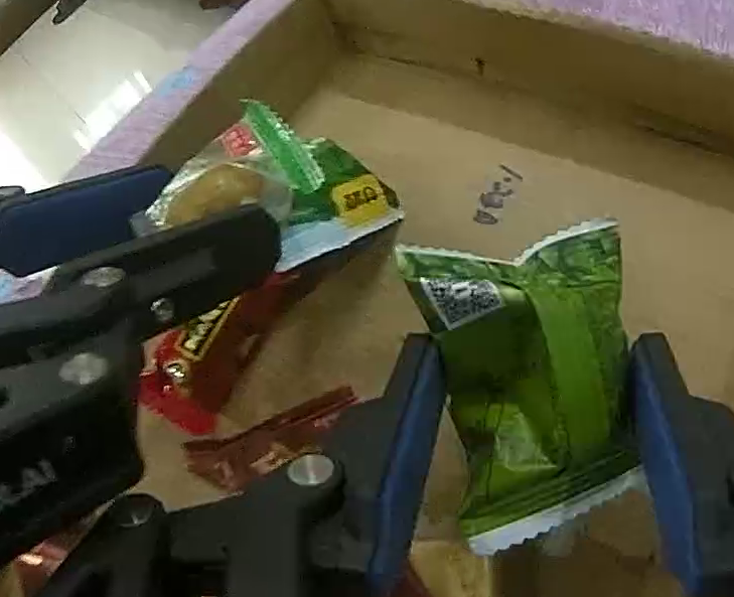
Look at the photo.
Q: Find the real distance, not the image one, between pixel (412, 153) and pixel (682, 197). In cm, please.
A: Close to 9.0 cm.
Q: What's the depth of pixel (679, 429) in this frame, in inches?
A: I'd say 3.2 in.
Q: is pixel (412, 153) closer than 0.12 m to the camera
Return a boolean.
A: False
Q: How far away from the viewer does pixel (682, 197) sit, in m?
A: About 0.164 m.
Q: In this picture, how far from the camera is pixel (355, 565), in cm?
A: I'd say 7.3 cm.
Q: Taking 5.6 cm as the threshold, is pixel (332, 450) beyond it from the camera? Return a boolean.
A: True
